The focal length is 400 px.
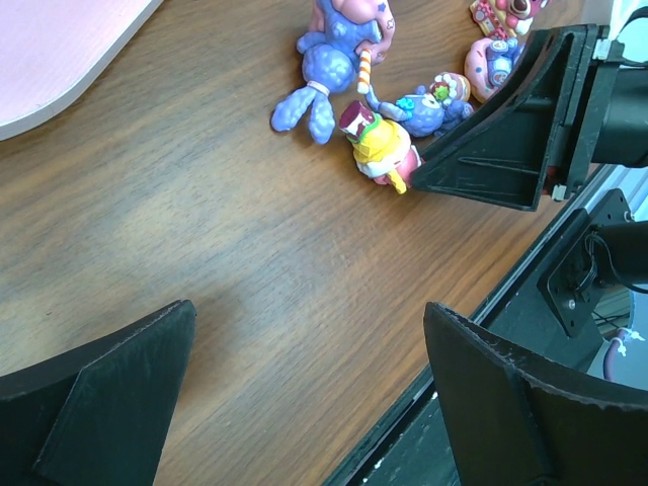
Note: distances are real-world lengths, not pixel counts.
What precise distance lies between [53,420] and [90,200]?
0.15 m

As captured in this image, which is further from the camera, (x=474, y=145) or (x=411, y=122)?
(x=411, y=122)

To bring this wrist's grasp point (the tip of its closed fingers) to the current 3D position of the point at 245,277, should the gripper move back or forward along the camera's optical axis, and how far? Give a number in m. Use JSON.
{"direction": "forward", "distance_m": 0.085}

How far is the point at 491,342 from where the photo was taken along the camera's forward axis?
0.10 meters

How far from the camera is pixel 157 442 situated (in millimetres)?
115

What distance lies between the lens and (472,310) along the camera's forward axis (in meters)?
0.33

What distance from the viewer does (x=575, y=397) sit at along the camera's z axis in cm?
6.5

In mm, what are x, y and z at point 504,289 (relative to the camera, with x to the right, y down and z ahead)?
(157, 39, 354)

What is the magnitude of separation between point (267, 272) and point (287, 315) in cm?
2.9

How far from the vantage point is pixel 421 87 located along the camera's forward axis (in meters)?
0.29

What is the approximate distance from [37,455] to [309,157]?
0.22m

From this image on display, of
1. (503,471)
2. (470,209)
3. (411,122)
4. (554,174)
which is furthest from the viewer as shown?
(470,209)

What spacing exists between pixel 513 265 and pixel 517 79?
17.2 centimetres

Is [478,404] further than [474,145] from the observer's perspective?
No

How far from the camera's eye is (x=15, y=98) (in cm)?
16.3

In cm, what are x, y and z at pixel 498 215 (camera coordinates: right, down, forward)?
(15.4, -2.8, 36.0)

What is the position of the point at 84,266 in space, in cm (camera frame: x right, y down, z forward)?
(-12.1, 1.0, 19.3)

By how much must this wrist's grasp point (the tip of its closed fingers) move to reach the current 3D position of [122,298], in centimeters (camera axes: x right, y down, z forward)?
(-9.8, 0.2, 5.2)

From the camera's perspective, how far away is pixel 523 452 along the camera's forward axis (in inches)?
3.02

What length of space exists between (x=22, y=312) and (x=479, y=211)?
1.068 ft

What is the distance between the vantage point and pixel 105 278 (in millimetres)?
197

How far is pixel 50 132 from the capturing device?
7.53 inches

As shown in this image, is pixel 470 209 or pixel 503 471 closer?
pixel 503 471

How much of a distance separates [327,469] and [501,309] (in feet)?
0.66

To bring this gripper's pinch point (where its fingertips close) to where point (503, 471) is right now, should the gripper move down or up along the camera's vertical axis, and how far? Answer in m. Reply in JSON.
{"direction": "down", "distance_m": 0.025}

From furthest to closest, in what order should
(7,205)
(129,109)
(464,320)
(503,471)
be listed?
(129,109), (7,205), (464,320), (503,471)

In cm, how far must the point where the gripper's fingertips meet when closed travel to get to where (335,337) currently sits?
11.8
